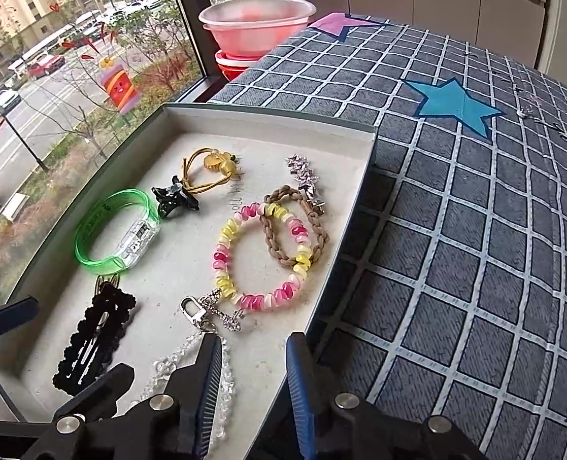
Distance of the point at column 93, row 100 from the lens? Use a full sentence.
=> The range from the camera to the point at column 93, row 100 is 76.9 cm.
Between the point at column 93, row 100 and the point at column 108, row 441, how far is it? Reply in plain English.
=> Straight-line distance, the point at column 108, row 441 to the point at column 93, row 100: 100.0 cm.
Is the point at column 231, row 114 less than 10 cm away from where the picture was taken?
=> Nope
